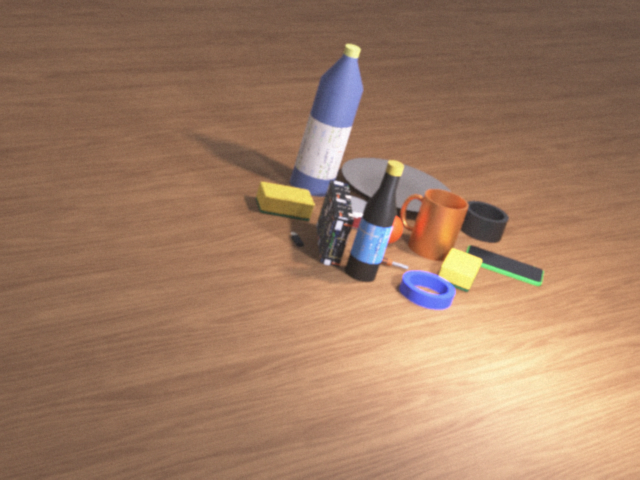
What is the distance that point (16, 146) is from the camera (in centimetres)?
324.7

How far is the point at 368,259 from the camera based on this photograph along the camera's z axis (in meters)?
3.12

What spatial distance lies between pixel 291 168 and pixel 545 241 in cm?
55.6

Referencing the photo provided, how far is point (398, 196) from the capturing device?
139.83 inches

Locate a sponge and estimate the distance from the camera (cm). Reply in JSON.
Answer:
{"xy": [460, 269], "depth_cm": 322.9}

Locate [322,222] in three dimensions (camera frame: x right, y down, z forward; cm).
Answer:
(0.5, -3.3, 324.4)

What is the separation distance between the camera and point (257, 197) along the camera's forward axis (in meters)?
3.33

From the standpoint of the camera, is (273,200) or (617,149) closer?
(273,200)

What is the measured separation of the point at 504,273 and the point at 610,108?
4.359 ft

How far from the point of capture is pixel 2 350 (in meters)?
2.57

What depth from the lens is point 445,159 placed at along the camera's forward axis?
3.84m

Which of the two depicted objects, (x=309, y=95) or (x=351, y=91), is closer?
(x=351, y=91)

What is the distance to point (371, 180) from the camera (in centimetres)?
358.9

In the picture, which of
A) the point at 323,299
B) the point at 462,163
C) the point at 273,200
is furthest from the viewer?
the point at 462,163

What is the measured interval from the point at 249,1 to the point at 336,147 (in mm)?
1199

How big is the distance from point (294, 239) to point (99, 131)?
0.50 meters

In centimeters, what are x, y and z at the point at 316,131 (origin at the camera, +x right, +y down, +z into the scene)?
(-0.7, -21.7, 338.6)

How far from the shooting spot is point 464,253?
330.3cm
